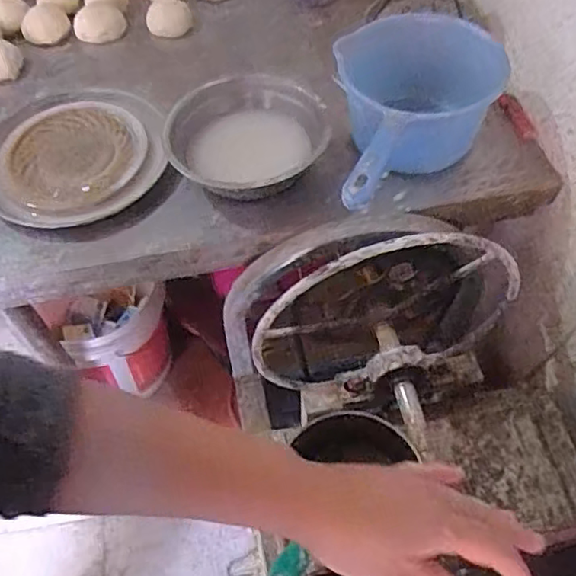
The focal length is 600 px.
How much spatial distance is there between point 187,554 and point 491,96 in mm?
1017

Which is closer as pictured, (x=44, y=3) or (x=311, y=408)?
(x=311, y=408)

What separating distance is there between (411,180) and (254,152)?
0.644ft

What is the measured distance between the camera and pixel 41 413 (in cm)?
30.8

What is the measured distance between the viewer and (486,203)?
708 millimetres

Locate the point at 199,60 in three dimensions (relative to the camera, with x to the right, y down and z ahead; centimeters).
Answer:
(-13.0, -33.1, 86.7)

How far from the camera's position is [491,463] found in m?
0.63

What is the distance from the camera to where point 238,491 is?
0.35 meters

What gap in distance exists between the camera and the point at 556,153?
0.71 meters

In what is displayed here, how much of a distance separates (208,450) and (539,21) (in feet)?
2.10

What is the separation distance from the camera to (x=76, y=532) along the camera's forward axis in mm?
1217

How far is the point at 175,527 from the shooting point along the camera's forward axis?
1.20m

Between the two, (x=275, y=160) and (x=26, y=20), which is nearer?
(x=275, y=160)

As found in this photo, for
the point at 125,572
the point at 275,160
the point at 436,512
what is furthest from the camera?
the point at 125,572

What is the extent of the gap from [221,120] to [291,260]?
8.48 inches

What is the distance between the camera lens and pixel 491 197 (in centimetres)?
70.3

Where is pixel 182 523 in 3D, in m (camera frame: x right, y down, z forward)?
(-0.215, 0.479, 1.204)

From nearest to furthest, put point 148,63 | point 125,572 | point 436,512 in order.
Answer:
point 436,512 → point 148,63 → point 125,572

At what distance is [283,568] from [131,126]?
558 mm

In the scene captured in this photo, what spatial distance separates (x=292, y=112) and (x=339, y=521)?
524 millimetres

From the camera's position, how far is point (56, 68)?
0.82 metres

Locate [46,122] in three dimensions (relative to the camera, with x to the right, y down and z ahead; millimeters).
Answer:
(-312, -214, 762)

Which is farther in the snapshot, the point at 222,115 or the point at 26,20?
the point at 26,20
